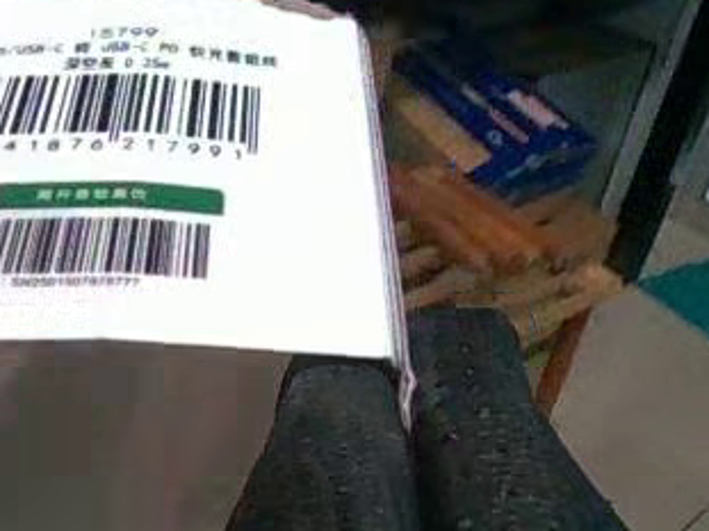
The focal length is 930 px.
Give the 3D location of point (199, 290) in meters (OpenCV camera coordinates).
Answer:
(-0.016, 0.003, 0.093)

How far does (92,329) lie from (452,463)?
0.127 feet

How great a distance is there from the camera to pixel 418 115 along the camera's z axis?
107.7 cm

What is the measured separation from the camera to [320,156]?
0.377ft

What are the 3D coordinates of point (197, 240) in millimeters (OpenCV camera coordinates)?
(-17, -3, 99)

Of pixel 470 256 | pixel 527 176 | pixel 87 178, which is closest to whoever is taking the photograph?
pixel 87 178

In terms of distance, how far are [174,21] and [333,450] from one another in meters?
0.08

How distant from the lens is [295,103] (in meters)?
0.12

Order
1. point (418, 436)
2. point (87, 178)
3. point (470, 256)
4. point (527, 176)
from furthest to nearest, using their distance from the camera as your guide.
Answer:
point (527, 176) → point (470, 256) → point (87, 178) → point (418, 436)

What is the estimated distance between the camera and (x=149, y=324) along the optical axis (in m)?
0.09

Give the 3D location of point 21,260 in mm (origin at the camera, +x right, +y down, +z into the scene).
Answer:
(-35, 0, 96)

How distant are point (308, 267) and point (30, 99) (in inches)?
1.88

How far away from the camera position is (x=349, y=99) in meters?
0.13

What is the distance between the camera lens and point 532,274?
2.856ft

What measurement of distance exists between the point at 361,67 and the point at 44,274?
6.0cm

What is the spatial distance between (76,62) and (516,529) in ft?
0.29

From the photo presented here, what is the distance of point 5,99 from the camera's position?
118 millimetres

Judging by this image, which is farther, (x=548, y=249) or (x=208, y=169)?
(x=548, y=249)

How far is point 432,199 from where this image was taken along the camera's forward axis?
90.7 cm

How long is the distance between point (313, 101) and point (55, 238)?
0.04 m

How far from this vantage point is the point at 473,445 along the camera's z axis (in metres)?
0.07

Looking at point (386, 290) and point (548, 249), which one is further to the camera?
point (548, 249)
